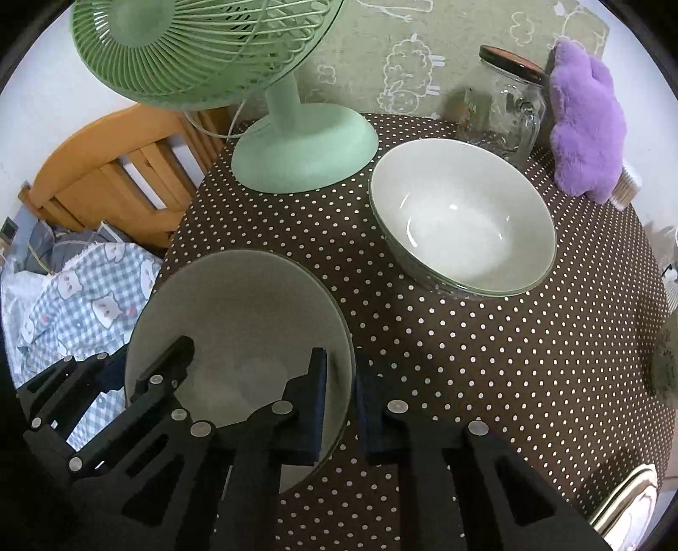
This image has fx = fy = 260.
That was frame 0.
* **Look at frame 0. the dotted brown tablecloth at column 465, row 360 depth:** 6.4 inches
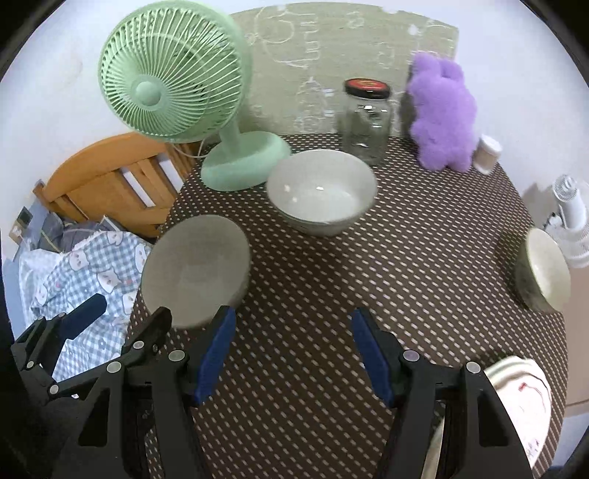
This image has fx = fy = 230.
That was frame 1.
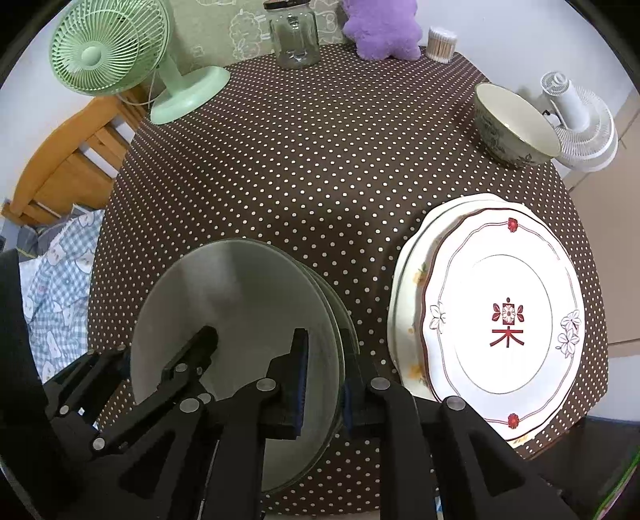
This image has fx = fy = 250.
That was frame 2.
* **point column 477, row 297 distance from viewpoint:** 6.2 inches
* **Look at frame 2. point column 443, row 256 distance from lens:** 5.8 inches
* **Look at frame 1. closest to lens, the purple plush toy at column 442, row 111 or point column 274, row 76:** the purple plush toy at column 442, row 111
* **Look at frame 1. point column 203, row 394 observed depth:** 2.5 inches
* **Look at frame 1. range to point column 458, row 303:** 8.5 inches
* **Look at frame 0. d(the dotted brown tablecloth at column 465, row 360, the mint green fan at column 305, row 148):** 9.5 inches
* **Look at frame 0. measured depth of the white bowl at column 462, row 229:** 7.0 inches
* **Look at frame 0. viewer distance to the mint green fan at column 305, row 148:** 9.4 inches
